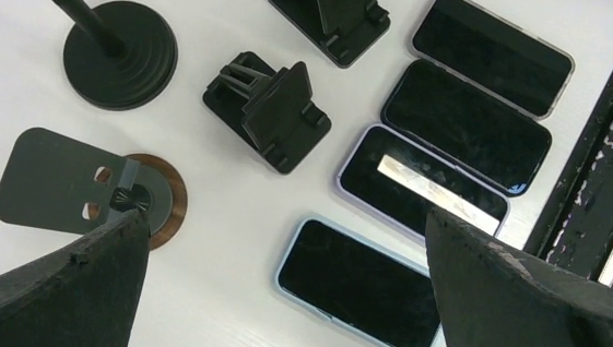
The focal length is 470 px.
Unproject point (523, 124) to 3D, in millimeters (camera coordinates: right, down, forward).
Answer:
(203, -46, 446)

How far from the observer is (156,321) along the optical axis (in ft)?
1.404

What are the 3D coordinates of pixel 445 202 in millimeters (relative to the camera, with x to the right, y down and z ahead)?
(126, 26, 434)

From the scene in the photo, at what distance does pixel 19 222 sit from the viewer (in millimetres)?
312

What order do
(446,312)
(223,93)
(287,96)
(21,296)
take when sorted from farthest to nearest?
1. (223,93)
2. (287,96)
3. (446,312)
4. (21,296)

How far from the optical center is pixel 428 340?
0.415 metres

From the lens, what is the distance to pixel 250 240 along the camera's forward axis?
0.438 metres

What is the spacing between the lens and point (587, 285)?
3.48 inches

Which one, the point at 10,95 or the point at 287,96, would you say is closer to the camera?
the point at 287,96

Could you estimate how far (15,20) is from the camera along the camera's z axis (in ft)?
1.550

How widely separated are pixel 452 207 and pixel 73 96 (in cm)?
38.1

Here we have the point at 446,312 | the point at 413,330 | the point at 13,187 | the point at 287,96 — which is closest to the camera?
the point at 446,312

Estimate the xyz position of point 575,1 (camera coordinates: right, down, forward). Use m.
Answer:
(0.269, -0.172, 0.472)

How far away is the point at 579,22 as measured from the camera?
0.469m

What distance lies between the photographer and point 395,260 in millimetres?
425

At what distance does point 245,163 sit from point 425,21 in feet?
0.734

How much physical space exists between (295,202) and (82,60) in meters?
0.250

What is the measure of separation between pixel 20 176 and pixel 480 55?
404 millimetres

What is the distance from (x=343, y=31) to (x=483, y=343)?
37.7 centimetres

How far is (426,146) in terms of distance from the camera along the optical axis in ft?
1.458

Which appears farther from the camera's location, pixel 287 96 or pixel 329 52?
pixel 329 52

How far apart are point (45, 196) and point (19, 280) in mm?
270

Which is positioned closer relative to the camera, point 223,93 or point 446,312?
point 446,312
